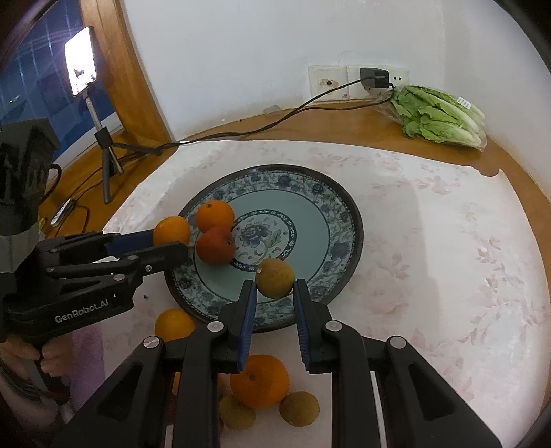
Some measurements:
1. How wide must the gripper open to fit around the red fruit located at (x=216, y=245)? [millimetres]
32 mm
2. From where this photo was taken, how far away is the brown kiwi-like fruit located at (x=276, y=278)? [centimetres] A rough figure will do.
11 cm
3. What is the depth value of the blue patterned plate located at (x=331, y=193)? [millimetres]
195 mm
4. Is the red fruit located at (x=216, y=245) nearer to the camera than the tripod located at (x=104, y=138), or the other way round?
the red fruit
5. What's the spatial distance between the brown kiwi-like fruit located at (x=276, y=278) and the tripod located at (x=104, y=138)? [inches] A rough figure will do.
18 in
